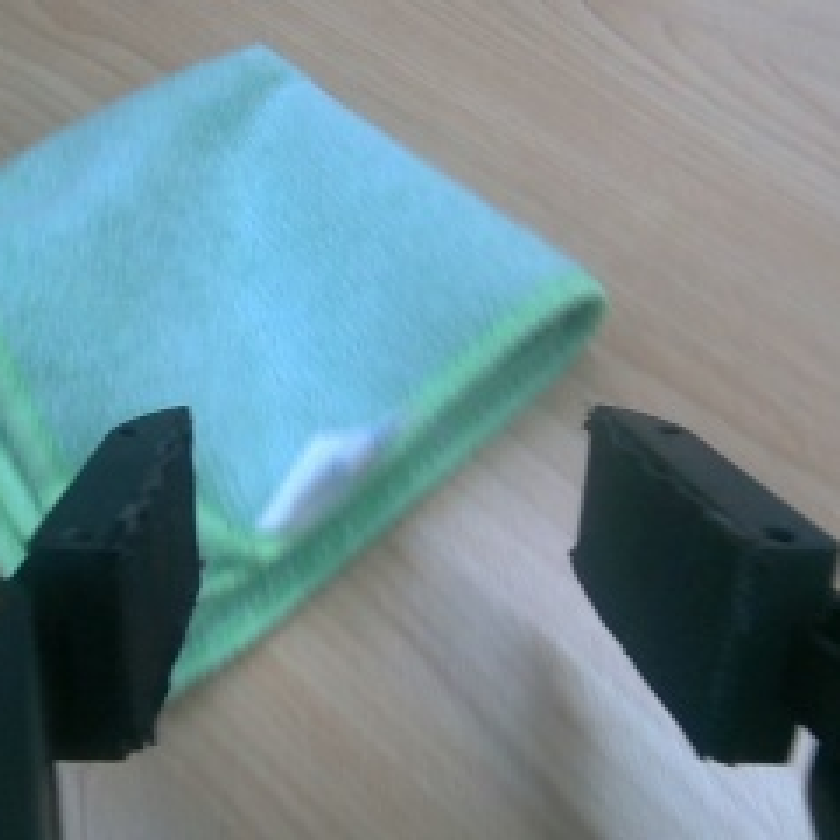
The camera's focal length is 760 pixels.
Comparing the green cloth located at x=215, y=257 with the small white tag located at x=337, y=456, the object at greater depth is the green cloth.
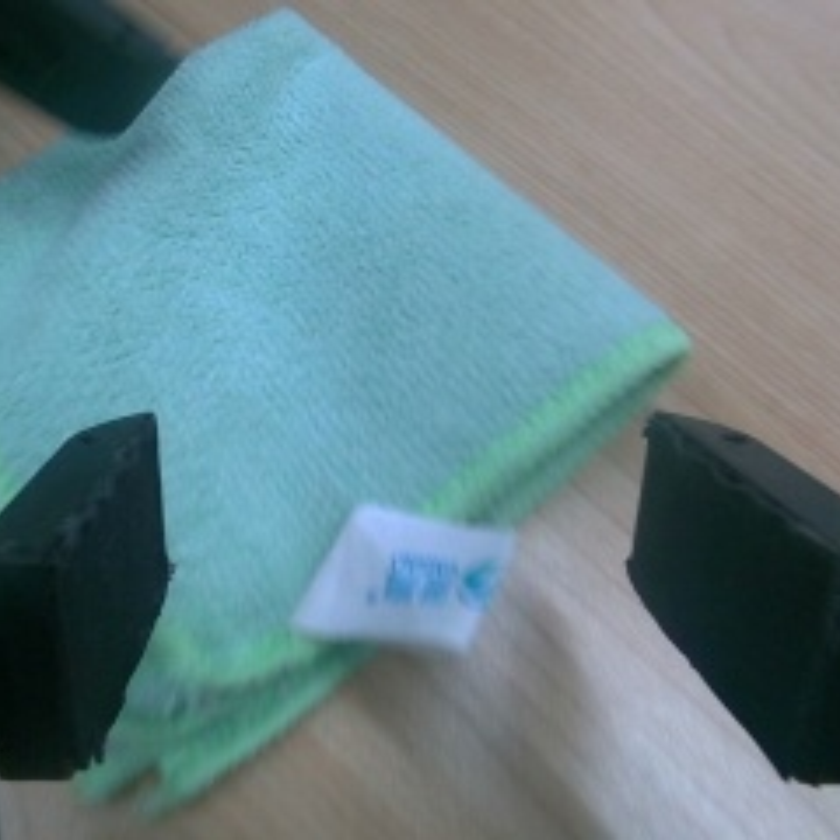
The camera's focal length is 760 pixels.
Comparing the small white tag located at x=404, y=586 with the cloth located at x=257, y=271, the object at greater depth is the cloth.
